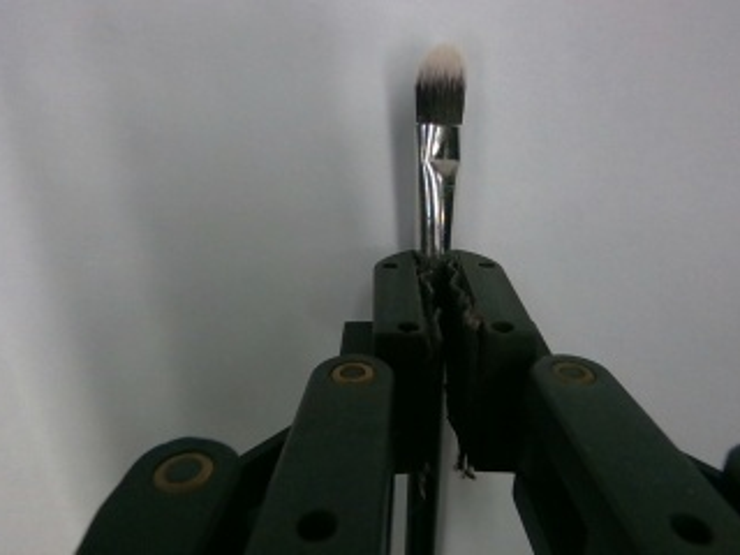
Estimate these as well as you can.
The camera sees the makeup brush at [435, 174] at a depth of 10 cm.
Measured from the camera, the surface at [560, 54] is 10 cm away.
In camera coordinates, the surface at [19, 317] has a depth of 12 cm.
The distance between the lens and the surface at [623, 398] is 6 cm.
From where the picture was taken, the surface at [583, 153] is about 10 cm away.
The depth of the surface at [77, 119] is 11 cm.
